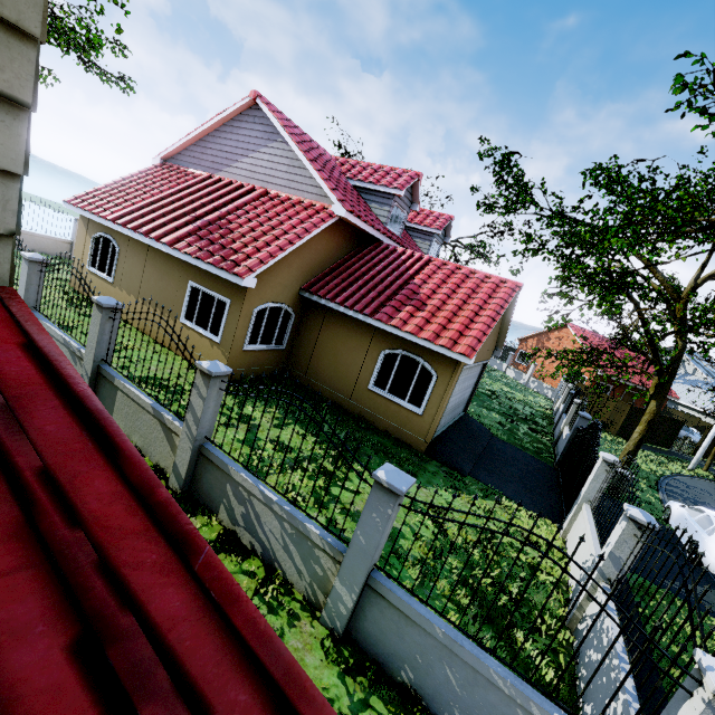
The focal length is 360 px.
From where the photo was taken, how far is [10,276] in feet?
5.16

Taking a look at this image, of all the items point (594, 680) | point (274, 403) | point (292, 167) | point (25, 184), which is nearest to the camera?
point (594, 680)

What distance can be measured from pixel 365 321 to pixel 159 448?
6818 millimetres

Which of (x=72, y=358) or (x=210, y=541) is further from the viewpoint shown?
(x=72, y=358)

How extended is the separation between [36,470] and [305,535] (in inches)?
182

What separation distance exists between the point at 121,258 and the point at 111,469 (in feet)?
50.4

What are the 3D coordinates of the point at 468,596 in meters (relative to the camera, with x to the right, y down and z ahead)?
(1.92, 4.12, 6.18)

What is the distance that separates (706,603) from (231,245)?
52.2ft

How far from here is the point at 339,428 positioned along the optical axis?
1062 centimetres

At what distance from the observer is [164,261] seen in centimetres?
1224

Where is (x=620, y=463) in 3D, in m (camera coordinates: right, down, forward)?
(6.39, 2.56, 8.68)

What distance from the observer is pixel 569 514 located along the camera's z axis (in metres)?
9.49

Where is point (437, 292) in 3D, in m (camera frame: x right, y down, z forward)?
(2.71, -2.22, 12.12)

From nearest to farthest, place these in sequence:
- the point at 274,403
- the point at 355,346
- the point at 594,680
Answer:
the point at 594,680, the point at 274,403, the point at 355,346

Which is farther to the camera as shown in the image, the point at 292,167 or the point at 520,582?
the point at 292,167

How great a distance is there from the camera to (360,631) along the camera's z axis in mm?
4633

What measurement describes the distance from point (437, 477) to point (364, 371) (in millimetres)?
4059

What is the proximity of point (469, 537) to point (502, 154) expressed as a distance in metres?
16.4

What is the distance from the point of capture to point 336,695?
4.05 metres

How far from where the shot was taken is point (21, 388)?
3.82 ft

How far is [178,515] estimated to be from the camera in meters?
1.04

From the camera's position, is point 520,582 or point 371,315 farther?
point 371,315

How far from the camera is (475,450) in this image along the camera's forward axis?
41.6 feet
